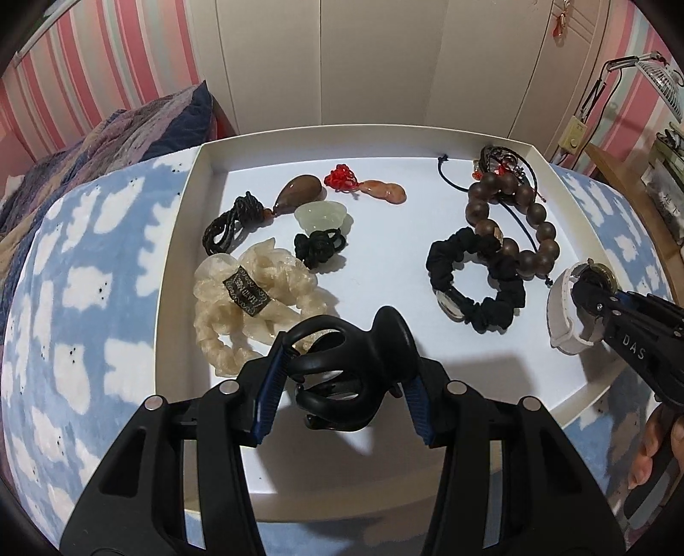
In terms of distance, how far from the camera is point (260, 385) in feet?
0.26

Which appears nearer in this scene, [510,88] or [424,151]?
[424,151]

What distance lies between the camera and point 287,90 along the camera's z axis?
2.405ft

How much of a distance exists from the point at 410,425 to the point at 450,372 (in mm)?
38

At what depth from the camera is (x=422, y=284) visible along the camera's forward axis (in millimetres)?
160

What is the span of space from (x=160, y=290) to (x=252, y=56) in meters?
0.88

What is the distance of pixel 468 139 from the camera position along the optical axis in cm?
20.6

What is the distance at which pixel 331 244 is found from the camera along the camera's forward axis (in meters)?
0.15

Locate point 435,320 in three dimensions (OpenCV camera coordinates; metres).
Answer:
(0.056, 0.028, 0.149)

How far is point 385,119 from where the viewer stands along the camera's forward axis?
34.29 inches

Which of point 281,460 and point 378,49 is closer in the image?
point 281,460

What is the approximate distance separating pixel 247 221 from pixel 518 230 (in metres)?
0.21

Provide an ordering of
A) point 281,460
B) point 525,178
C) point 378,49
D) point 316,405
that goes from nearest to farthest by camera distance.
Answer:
point 316,405
point 281,460
point 525,178
point 378,49

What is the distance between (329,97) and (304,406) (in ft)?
3.14

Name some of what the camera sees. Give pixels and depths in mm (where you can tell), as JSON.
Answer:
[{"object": "white tray", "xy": [179, 239], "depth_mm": 135}, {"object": "lamp", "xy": [641, 68]}, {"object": "black scrunchie", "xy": [479, 281], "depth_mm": 163}, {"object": "cream scrunchie", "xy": [253, 308], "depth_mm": 127}, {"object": "quilted bed", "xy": [107, 140]}]

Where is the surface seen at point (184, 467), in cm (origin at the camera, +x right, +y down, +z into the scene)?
(-7.4, 9.2, 8.2)

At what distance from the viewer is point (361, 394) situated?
0.09 meters

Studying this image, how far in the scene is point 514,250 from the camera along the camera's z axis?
0.506ft
